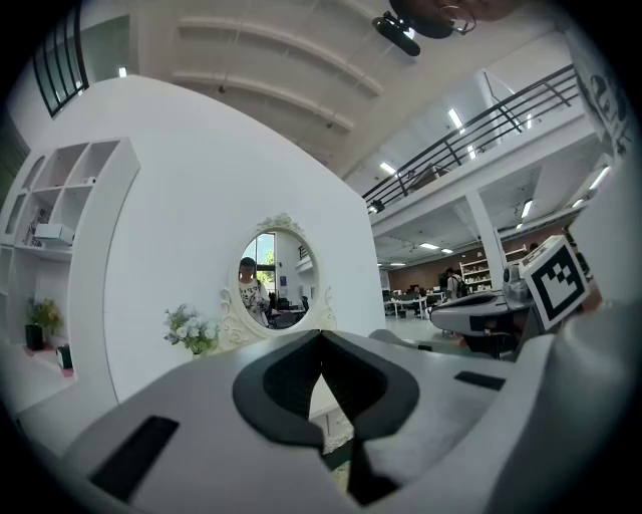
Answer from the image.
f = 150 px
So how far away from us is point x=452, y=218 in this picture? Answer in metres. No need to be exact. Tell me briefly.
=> Along the camera's viewing axis, point x=452, y=218 is 2.8 meters out.
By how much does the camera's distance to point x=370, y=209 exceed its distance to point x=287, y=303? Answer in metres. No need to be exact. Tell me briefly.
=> How much farther point x=370, y=209 is than point x=287, y=303 from the camera: 2.9 meters.
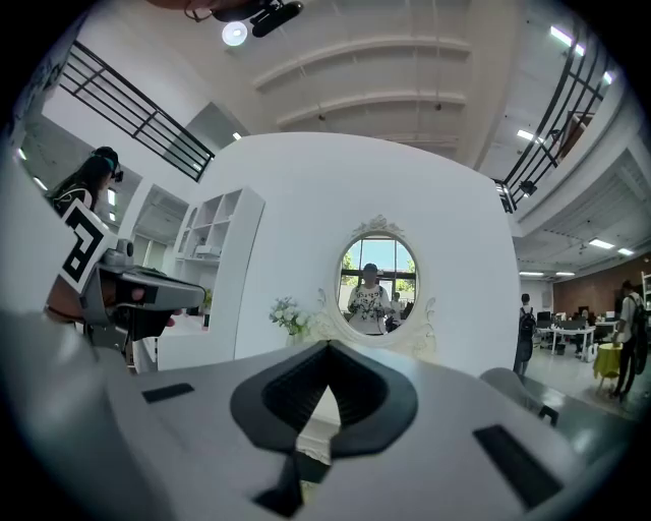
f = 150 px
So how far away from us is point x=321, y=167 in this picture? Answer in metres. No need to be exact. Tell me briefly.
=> Along the camera's viewing axis, point x=321, y=167 is 1.1 meters out.
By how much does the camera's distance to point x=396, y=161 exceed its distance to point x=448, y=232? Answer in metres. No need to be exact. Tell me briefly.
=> How much farther point x=396, y=161 is than point x=448, y=232 from the camera: 0.2 meters.
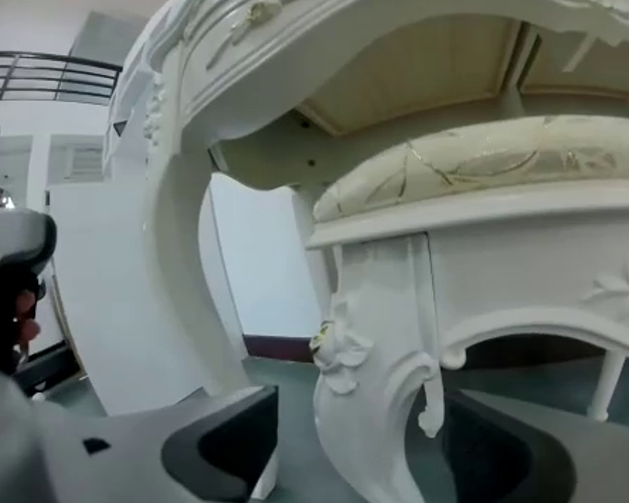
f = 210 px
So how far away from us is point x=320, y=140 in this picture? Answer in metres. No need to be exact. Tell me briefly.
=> Along the camera's viewing axis, point x=320, y=140 is 0.4 meters out.
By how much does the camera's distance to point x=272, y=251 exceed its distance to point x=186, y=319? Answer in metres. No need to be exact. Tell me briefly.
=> How much farther point x=272, y=251 is than point x=186, y=319 from the camera: 0.5 meters.
